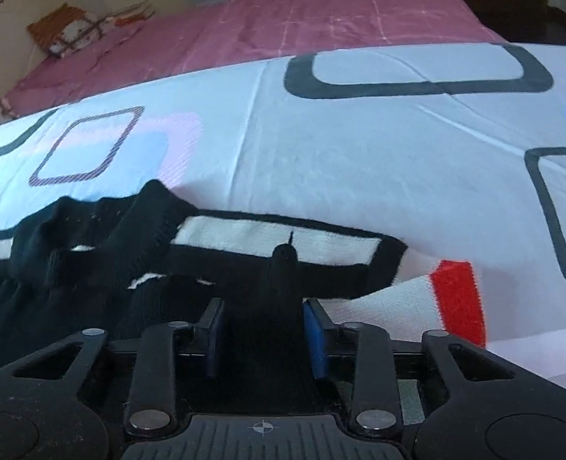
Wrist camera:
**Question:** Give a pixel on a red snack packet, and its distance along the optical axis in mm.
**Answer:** no red snack packet in view

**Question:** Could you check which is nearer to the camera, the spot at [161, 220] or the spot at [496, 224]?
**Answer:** the spot at [496, 224]

